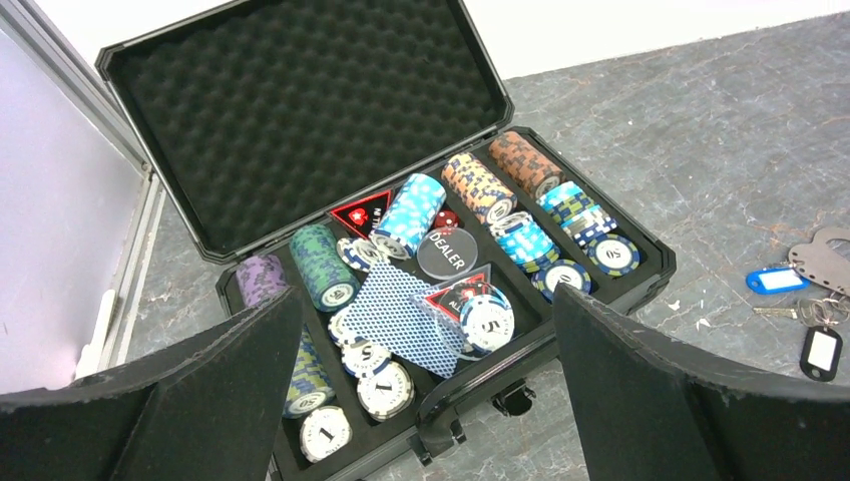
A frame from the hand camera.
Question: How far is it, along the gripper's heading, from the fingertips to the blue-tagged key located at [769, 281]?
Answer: 0.126 m

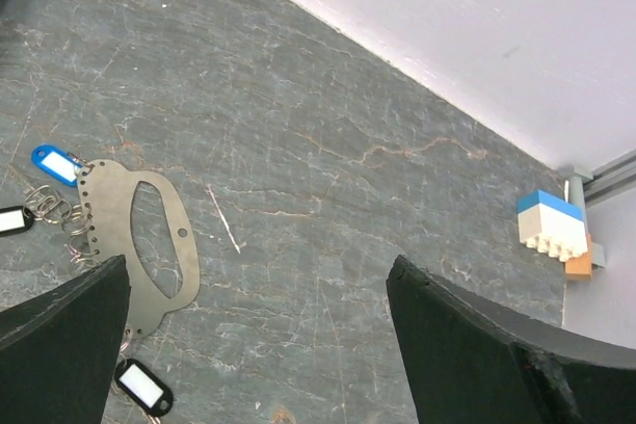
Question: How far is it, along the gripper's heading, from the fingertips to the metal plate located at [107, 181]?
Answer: 0.174 m

